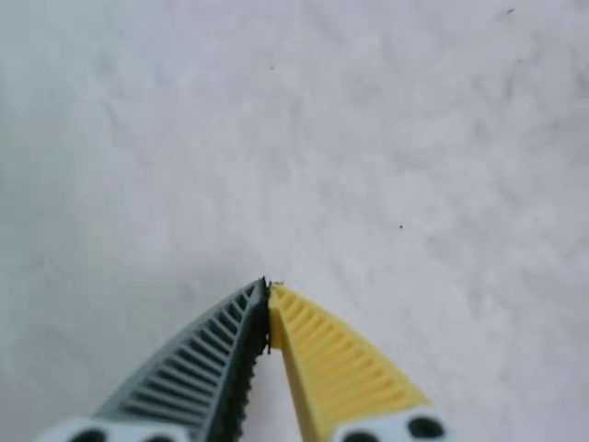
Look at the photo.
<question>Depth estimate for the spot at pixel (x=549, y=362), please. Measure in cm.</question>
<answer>roughly 13.7 centimetres</answer>
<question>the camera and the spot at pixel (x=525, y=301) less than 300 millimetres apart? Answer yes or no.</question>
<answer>yes</answer>
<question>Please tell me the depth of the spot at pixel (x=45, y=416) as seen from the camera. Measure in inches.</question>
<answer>roughly 5.5 inches</answer>
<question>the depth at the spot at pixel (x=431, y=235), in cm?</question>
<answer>roughly 14.7 centimetres</answer>
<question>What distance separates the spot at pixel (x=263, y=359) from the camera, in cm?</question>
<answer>roughly 14.0 centimetres</answer>
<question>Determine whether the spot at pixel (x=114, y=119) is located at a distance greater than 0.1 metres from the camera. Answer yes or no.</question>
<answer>yes</answer>
